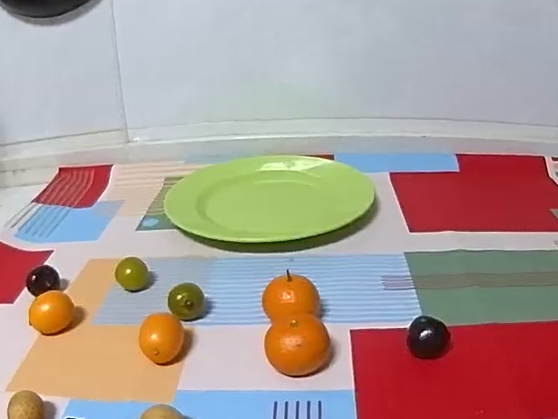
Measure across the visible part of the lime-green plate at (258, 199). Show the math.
Real size ≈ 21.7 cm
Opposite edges: (164, 202), (373, 196)
Apparent size = √((373 - 164)² + (202 - 196)²) = 209 px
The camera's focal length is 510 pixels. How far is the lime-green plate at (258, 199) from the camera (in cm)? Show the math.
Depth = focal length × real size / apparent size = 510 × 21.7 / 209 = 53.0 cm
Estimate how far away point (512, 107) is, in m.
0.610
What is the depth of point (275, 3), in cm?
54.7
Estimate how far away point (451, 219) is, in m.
0.509
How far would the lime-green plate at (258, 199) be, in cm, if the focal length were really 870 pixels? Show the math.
Depth = focal length × real size / apparent size = 870 × 21.7 / 209 = 90.3 cm
